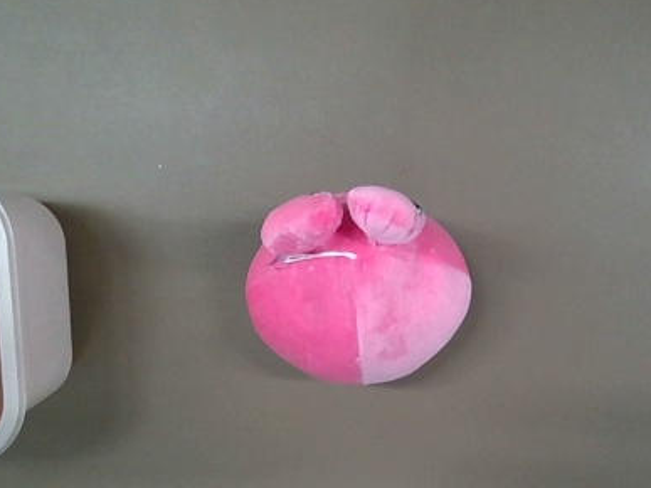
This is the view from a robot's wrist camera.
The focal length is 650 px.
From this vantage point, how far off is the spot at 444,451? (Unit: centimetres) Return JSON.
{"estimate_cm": 62.0}
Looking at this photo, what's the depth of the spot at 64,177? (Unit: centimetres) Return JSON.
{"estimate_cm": 64.9}
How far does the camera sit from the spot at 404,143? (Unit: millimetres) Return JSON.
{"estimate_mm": 610}
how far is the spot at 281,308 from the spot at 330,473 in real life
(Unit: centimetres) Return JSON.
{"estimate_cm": 21.6}
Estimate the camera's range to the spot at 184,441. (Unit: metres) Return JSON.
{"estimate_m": 0.651}
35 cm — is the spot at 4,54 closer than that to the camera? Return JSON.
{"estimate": false}
